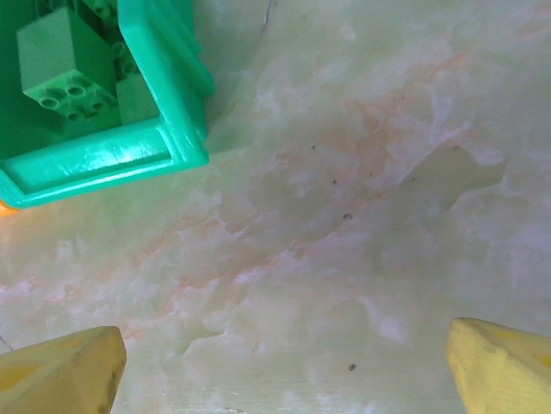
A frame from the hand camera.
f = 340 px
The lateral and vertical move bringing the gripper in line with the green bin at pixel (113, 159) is 8 cm to the left and 2 cm up.
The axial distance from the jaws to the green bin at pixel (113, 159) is 9 cm.
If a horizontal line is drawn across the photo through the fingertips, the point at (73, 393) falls below it.
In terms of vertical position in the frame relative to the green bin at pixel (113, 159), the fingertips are further down.
